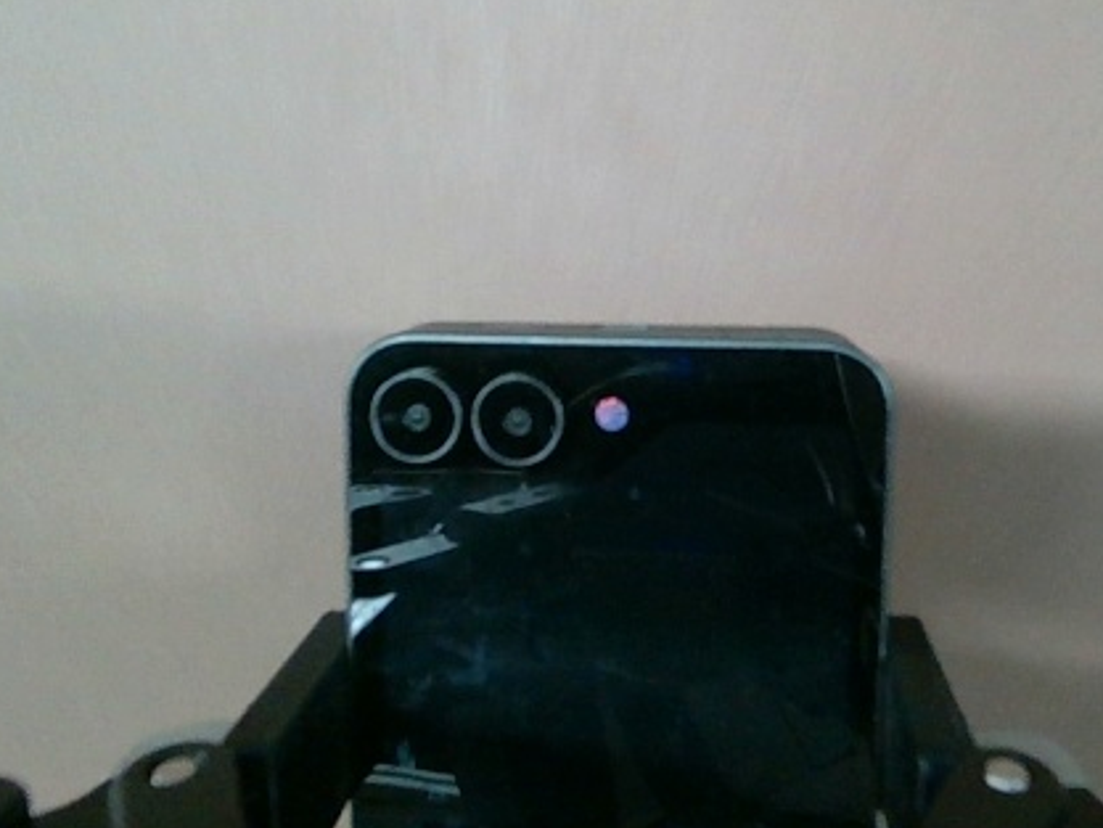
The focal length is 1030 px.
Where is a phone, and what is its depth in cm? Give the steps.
Location: (617, 530)
Edge pixels: (350, 620), (884, 620)
Size in pixels = 884 - 350 = 534 px
True size ≈ 7.2 cm
Distance = focal length · true size / size in pixels = 1030 · 7.2 / 534 = 13.9 cm
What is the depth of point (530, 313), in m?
0.18
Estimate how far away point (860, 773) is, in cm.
13.6
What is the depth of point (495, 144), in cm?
18.0
